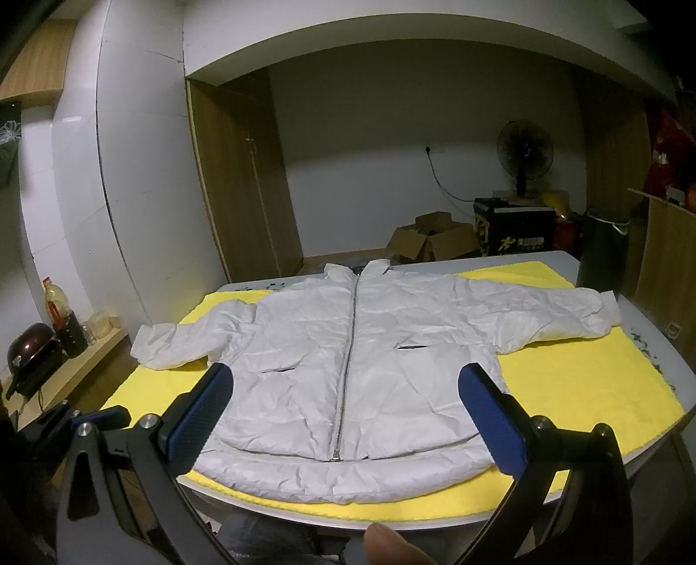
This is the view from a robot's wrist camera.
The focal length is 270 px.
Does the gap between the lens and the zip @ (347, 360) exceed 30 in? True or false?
false
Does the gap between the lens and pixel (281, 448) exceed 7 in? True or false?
true
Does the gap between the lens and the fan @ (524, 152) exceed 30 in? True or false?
true
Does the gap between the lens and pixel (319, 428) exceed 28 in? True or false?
false
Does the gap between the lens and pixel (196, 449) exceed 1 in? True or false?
true
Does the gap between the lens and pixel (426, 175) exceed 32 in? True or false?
true
